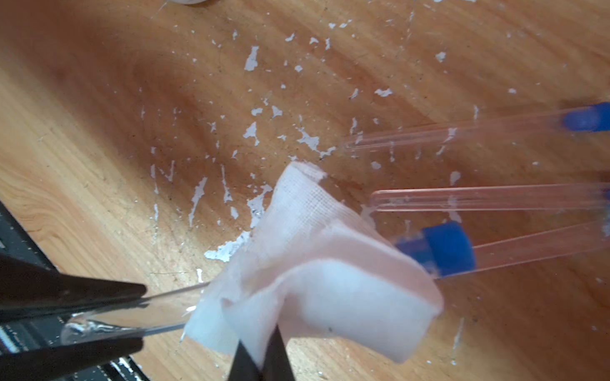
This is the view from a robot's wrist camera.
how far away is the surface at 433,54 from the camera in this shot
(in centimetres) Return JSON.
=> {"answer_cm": 21.4}
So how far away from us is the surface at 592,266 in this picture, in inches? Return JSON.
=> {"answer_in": 8.2}
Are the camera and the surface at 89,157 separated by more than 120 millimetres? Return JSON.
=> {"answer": true}
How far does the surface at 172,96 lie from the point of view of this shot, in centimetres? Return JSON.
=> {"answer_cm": 21.3}
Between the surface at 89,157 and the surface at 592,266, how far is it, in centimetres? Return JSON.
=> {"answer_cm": 36.7}
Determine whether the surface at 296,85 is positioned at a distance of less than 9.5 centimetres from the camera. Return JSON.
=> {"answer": false}
